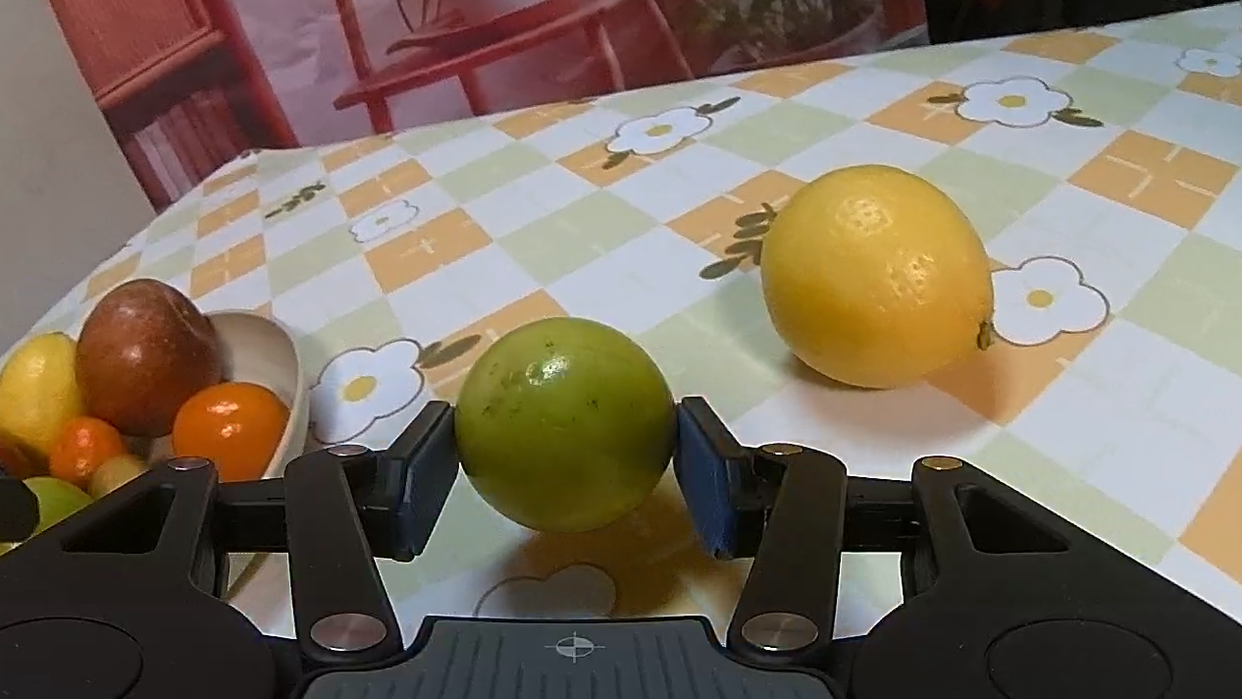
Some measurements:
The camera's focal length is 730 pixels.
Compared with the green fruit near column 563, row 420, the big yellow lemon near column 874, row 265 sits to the right in the photo.
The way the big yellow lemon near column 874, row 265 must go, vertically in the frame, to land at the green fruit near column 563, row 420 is down.
